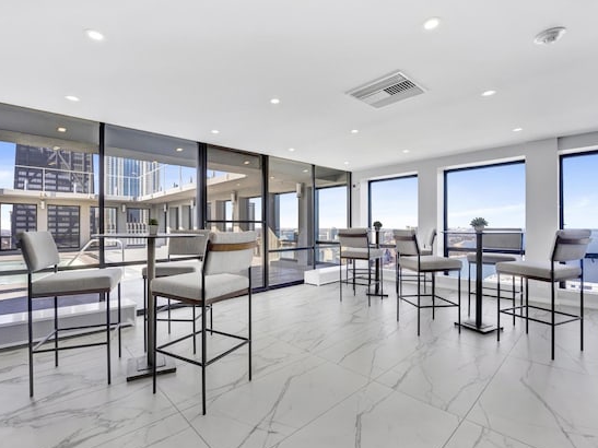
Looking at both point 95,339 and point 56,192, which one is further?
point 56,192

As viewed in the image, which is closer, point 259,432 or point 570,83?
point 259,432

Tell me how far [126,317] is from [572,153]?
659 centimetres

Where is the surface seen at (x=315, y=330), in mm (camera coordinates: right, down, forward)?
(175, 1181, 3267)

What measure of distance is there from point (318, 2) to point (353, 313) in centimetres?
337

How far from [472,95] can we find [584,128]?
7.60 ft

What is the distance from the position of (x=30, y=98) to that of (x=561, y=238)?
5184 millimetres

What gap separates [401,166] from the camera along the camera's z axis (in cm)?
615

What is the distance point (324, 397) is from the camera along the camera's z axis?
6.51ft

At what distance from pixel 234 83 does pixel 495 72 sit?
2253 mm

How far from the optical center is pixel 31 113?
10.5 feet

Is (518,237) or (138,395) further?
(518,237)

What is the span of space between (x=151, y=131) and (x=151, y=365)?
3000mm

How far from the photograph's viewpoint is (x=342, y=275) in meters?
6.31

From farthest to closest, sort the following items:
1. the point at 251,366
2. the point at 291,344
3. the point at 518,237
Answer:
the point at 518,237, the point at 291,344, the point at 251,366

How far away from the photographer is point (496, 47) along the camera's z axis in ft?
7.13

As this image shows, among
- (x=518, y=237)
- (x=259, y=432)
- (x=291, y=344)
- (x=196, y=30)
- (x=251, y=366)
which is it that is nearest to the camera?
(x=259, y=432)

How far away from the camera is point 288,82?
266cm

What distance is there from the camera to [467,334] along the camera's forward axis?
10.4 ft

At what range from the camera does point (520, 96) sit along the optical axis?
9.89ft

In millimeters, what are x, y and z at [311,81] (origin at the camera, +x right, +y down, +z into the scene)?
(102, -1275, 2632)

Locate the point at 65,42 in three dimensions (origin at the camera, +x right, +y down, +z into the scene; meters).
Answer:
(-1.64, -1.27, 2.01)

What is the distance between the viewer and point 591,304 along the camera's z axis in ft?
13.8
